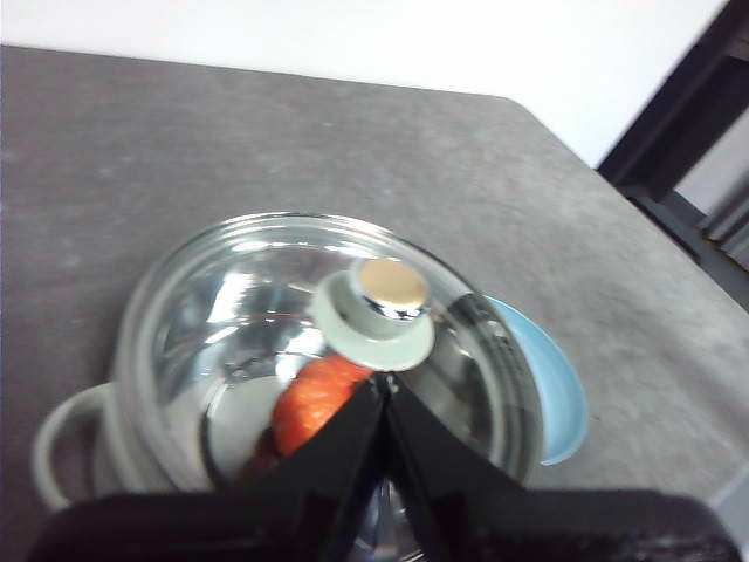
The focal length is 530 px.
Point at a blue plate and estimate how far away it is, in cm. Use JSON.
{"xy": [557, 383], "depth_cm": 56.4}
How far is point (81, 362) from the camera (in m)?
0.391
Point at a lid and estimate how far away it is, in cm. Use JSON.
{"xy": [266, 293], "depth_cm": 38.7}
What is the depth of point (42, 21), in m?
0.615
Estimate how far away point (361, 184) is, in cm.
70.5
